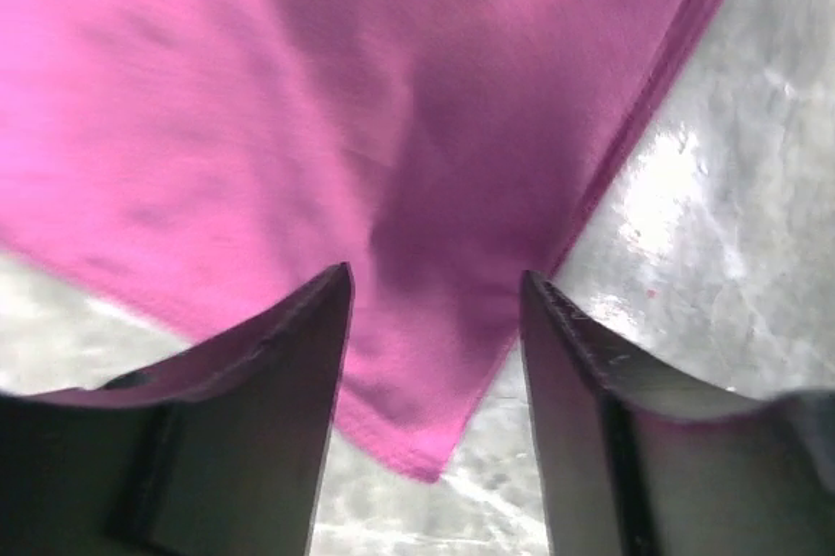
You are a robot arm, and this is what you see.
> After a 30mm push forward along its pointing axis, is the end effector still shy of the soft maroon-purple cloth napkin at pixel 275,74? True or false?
True.
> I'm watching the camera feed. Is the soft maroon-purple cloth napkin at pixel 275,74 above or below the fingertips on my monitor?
Above.
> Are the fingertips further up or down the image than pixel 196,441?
Up.
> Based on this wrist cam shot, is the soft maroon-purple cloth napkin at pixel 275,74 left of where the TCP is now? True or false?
True.
